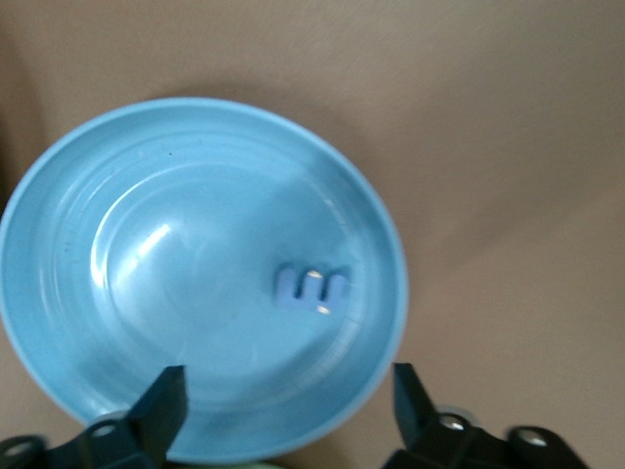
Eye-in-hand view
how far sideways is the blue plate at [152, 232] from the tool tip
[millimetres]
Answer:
Should be 73 mm to the left.
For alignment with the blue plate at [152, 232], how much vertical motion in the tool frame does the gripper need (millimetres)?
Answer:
58 mm up relative to the gripper axis.
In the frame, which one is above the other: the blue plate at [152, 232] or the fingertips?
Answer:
The blue plate at [152, 232] appears above the fingertips in the frame.
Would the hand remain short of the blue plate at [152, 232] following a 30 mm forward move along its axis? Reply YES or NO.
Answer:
YES
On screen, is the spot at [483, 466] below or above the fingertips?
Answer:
The spot at [483, 466] appears below the fingertips in the photo.
